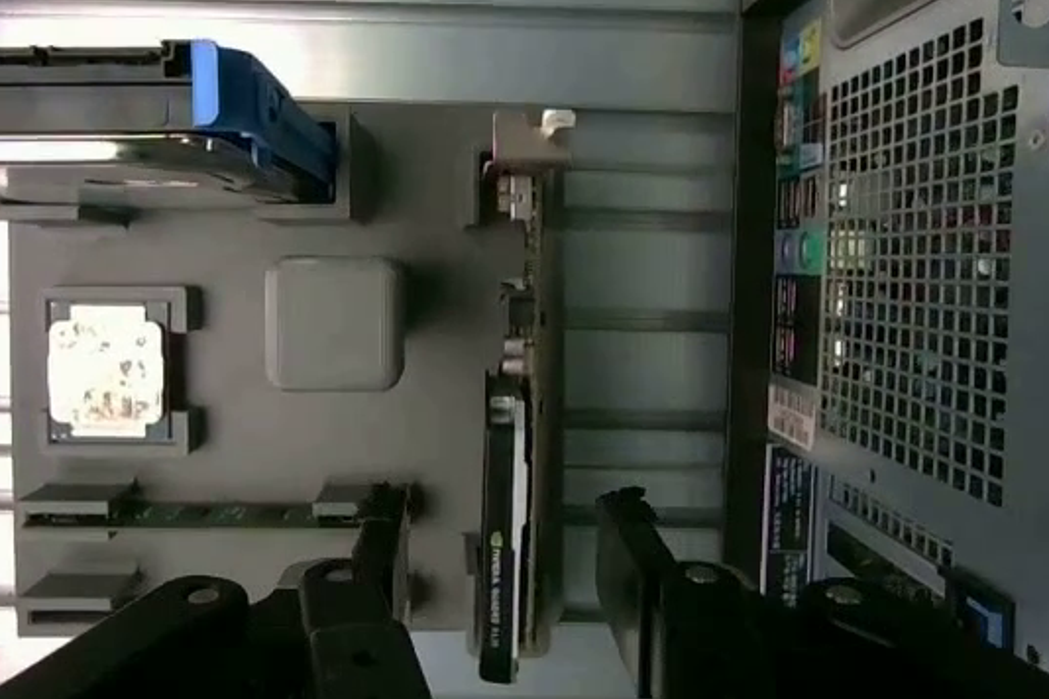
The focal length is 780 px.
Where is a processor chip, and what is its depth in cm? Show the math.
Pixel: (105, 354)
Edges: (106, 305), (106, 436)
Span in the image = 436 − 305 = 131 px
True span ≈ 5.0 cm
Depth = focal length × true span ÷ span in the image = 780 × 5.0 ÷ 131 = 29.8 cm
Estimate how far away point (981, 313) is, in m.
0.174
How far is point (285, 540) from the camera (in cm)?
30.6
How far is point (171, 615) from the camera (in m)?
0.094
